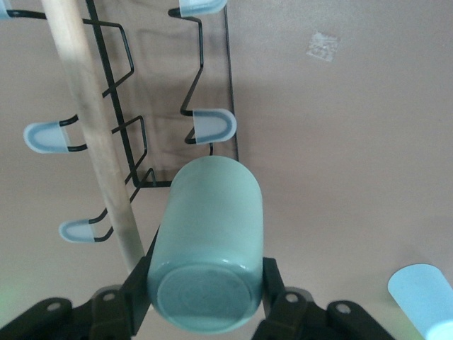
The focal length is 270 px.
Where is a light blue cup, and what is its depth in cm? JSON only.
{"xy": [205, 274], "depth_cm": 12.3}
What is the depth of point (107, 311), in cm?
10.5
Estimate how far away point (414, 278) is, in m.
0.379
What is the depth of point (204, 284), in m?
0.126
